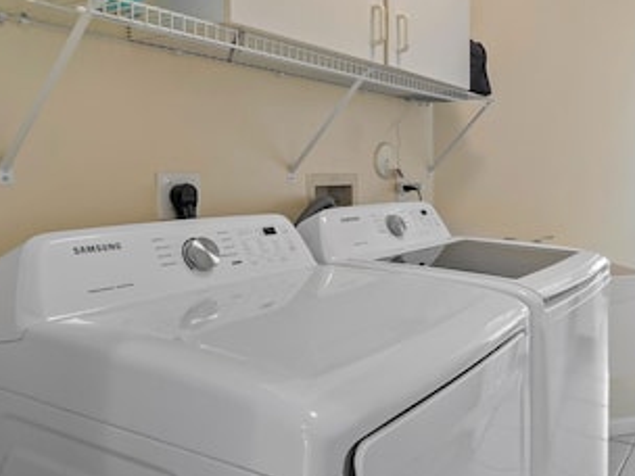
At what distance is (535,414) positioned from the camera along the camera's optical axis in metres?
1.15

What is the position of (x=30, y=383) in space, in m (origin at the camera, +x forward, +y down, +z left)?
(0.99, 0.20, 0.40)

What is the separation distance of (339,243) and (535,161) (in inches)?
56.8

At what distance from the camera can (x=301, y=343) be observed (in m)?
0.85

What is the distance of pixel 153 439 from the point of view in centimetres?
79

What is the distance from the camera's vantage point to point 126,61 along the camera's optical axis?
137cm

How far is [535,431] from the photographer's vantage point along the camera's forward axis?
115cm

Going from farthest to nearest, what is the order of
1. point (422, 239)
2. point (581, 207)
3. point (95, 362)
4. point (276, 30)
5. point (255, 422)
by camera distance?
point (581, 207)
point (422, 239)
point (276, 30)
point (95, 362)
point (255, 422)

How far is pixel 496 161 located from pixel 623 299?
33.0 inches

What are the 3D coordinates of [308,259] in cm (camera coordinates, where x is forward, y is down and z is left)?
(144, 5, 1)

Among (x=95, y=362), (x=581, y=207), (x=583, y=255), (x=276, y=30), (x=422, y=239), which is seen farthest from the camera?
(x=581, y=207)

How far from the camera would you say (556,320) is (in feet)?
3.92

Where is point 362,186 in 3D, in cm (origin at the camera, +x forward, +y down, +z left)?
(205, -18, -17)

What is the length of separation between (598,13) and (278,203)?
1.90m

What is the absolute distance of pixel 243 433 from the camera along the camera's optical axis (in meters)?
0.70

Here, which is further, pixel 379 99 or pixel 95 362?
pixel 379 99

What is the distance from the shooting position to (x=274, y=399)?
69 centimetres

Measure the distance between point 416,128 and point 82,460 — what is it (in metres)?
1.75

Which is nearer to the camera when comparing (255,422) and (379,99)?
(255,422)

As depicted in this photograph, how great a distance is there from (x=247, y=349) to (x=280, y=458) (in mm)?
189

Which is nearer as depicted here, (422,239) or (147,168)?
(147,168)

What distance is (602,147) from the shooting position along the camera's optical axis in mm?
2569

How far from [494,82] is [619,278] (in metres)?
1.06
